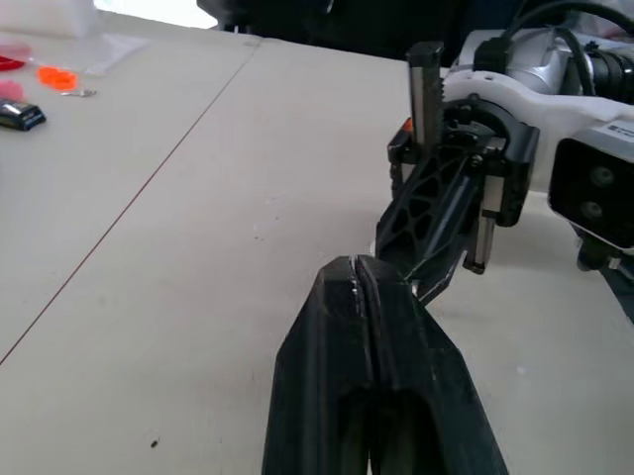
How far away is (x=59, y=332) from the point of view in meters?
0.212

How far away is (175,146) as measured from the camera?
36.7cm

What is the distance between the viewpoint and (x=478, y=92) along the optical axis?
0.553ft

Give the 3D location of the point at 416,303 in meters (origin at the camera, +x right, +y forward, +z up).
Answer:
(0.018, 0.072, -0.012)

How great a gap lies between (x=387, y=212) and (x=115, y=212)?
22.7 centimetres

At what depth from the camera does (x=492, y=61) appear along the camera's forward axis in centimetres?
18.0

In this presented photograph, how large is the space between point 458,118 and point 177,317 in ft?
0.602

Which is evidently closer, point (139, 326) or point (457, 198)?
point (457, 198)

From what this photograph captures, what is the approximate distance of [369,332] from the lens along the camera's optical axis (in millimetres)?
65

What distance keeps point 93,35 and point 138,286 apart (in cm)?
47.4

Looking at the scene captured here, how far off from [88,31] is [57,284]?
1.476ft

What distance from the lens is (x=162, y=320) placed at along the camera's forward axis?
22.6 centimetres

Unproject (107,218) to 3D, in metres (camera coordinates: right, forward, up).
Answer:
(-0.153, 0.282, 0.015)

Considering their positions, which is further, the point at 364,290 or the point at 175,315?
the point at 175,315

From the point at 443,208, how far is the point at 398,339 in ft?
0.278

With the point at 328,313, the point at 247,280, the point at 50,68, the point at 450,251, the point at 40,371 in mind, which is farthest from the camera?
the point at 50,68

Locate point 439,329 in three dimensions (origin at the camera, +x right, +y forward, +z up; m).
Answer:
(0.022, 0.069, -0.016)

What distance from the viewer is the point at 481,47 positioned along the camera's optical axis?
0.611ft

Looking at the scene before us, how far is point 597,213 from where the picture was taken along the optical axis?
15.0 cm

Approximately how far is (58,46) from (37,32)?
4.0 centimetres

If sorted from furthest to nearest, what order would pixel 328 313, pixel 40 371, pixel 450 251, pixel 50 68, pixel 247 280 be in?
pixel 50 68, pixel 247 280, pixel 40 371, pixel 450 251, pixel 328 313

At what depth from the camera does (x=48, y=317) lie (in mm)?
217

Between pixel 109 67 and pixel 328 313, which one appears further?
pixel 109 67
